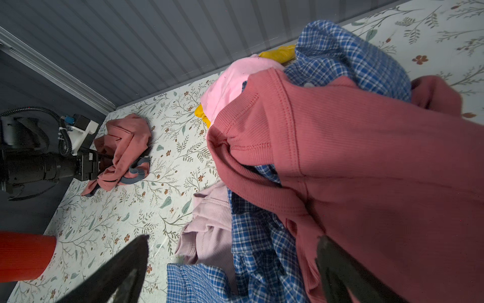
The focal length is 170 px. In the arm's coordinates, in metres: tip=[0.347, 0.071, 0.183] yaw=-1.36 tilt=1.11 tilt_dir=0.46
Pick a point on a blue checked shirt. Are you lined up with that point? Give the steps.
Blue checked shirt: at (333, 54)
Spot straight below the gripper: (276, 254)
Error right in the picture ≈ 0.096 m
Error up in the picture ≈ 0.154 m
Picture right, in the arm's axes = (cos(yaw), sin(yaw)) = (cos(-1.36), sin(-1.36)) = (0.209, -0.978)
Picture up, in the arm's axes = (-sin(yaw), cos(yaw)) = (0.978, 0.209)
Move = error right × picture right + error up × picture up = 0.096 × (0.209, -0.978) + 0.154 × (0.978, 0.209) = (0.171, -0.062) m
Goal = tip + move = (0.347, 0.071) + (0.171, -0.062) = (0.518, 0.009) m
Length of the move = √(0.171² + (-0.062)²) = 0.182 m
Lined up (within 0.02 m)? 0.182 ≥ 0.02, so no
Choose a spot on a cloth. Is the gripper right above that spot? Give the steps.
Cloth: at (379, 163)
Spot straight below the gripper: (276, 254)
Error right in the picture ≈ 0.088 m
Error up in the picture ≈ 0.040 m
Picture right, in the arm's axes = (cos(yaw), sin(yaw)) = (cos(-1.36), sin(-1.36)) = (0.209, -0.978)
Picture up, in the arm's axes = (-sin(yaw), cos(yaw)) = (0.978, 0.209)
Move = error right × picture right + error up × picture up = 0.088 × (0.209, -0.978) + 0.040 × (0.978, 0.209) = (0.058, -0.078) m
Goal = tip + move = (0.347, 0.071) + (0.058, -0.078) = (0.405, -0.007) m
Length of the move = √(0.058² + (-0.078)²) = 0.097 m
Lined up (within 0.02 m)? 0.097 ≥ 0.02, so no
